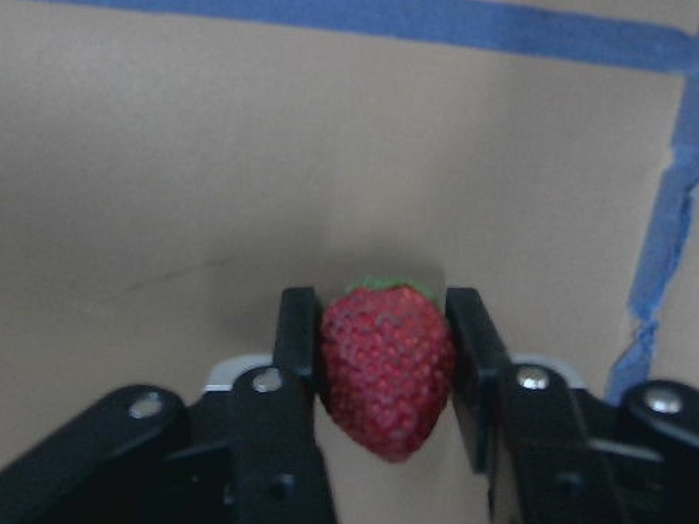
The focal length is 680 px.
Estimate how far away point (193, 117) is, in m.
0.141
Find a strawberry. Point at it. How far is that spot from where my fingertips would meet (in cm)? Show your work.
Where the fingertips would meet: pixel (381, 337), depth ≈ 15.9 cm
Strawberry: pixel (387, 343), depth ≈ 12.9 cm
Ahead = object depth − fingertip depth = 12.9 − 15.9 = -3.0 cm
Right of the fingertips ≈ -0.1 cm
Down from the fingertips ≈ -0.6 cm
Straight-line distance = √(ahead² + right² + down²) = √((-3.0)² + (-0.1)² + (-0.6)²) = 3.1 cm
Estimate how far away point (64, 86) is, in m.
0.138
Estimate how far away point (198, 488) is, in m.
0.095
